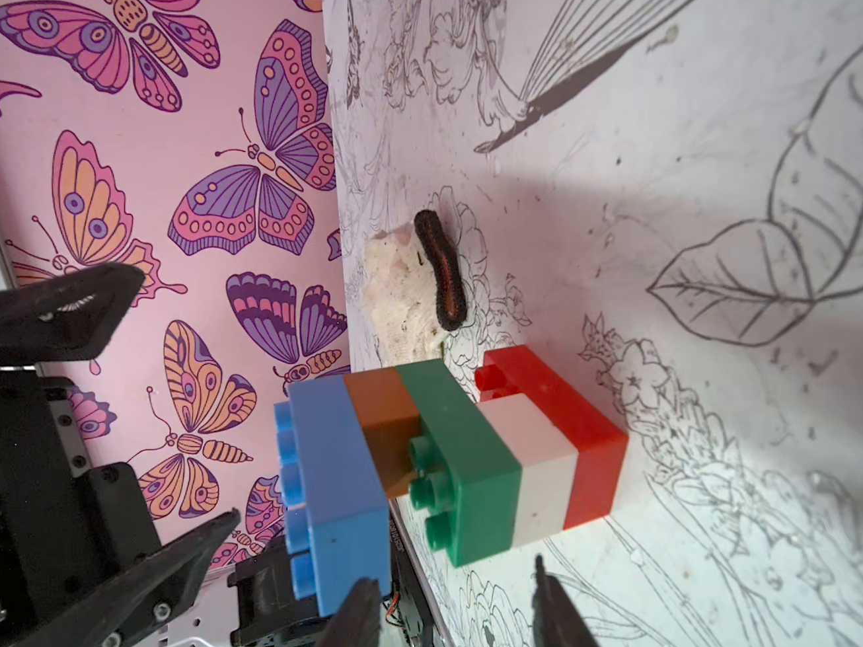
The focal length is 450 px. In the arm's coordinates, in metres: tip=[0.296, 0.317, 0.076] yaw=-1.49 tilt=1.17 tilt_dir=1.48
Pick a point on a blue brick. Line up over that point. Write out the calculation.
Blue brick: at (334, 492)
Where the gripper would land: (690, 519)
Offset right in the image: about -0.032 m
Offset up in the image: about 0.011 m
Image right, in the arm's axes = (cos(yaw), sin(yaw)) = (cos(-1.49), sin(-1.49)) = (0.081, -0.997)
Image up, in the arm's axes = (-sin(yaw), cos(yaw)) = (0.997, 0.081)
Move = offset right * image right + offset up * image up = -0.032 * (0.081, -0.997) + 0.011 * (0.997, 0.081) = (0.008, 0.033) m
Target = tip + move = (0.296, 0.317) + (0.008, 0.033) = (0.304, 0.350) m
Distance to move = sqrt(0.008^2 + 0.033^2) = 0.034 m
Lined up already (within 0.02 m)? 0.034 >= 0.02, so no
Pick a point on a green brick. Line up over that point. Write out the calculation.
Green brick: at (466, 486)
Where the gripper would land: (690, 519)
Offset right in the image: about -0.023 m
Offset up in the image: about 0.009 m
Image right, in the arm's axes = (cos(yaw), sin(yaw)) = (cos(-1.49), sin(-1.49)) = (0.081, -0.997)
Image up, in the arm's axes = (-sin(yaw), cos(yaw)) = (0.997, 0.081)
Move = offset right * image right + offset up * image up = -0.023 * (0.081, -0.997) + 0.009 * (0.997, 0.081) = (0.007, 0.024) m
Target = tip + move = (0.296, 0.317) + (0.007, 0.024) = (0.303, 0.341) m
Distance to move = sqrt(0.007^2 + 0.024^2) = 0.025 m
Lined up already (within 0.02 m)? 0.025 >= 0.02, so no
